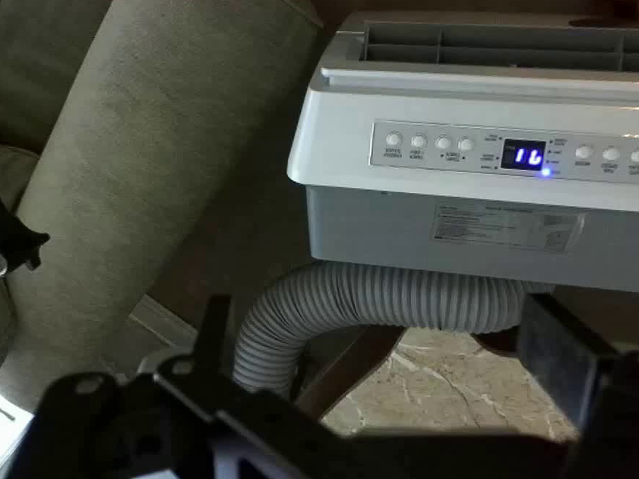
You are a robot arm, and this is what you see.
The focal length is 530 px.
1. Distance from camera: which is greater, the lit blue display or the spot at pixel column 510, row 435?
That's the lit blue display.
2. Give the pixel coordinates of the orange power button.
I can't tell, because I don't see any orange power button.
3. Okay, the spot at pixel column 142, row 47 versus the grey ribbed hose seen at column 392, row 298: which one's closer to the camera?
The nearer one is the spot at pixel column 142, row 47.
